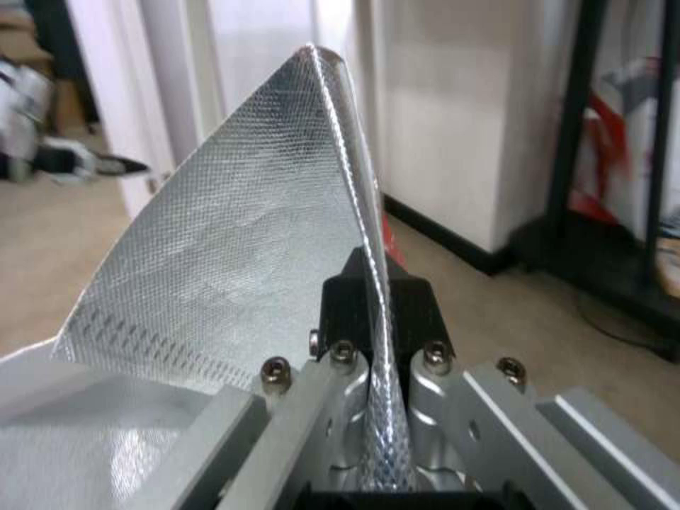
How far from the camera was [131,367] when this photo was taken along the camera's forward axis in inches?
6.48

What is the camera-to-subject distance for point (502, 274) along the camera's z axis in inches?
30.68

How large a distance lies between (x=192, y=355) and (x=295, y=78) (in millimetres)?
113

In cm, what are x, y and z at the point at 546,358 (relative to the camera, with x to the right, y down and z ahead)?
(37.7, 14.0, 62.7)

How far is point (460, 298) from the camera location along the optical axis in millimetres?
720

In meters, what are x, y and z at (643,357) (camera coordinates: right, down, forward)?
(0.569, 0.142, 0.640)

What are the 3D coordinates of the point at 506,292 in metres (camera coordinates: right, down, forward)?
(0.357, 0.059, 0.738)

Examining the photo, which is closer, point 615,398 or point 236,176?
point 236,176

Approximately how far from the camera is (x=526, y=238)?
0.85 metres

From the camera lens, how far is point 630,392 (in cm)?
58.5

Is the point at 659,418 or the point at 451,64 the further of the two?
the point at 451,64

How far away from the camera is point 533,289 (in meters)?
0.75

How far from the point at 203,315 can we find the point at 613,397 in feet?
2.23

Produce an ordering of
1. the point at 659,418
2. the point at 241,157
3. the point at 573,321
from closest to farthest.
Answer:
the point at 241,157 → the point at 659,418 → the point at 573,321

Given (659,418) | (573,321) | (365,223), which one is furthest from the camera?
(573,321)

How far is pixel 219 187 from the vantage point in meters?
0.16

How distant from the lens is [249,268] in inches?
6.86

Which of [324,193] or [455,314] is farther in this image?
[455,314]

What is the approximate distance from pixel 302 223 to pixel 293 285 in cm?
2.4

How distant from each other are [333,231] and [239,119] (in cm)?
5.8

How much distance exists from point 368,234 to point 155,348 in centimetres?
11.9

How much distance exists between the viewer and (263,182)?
164 millimetres

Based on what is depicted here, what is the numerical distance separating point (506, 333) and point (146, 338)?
2.132 ft
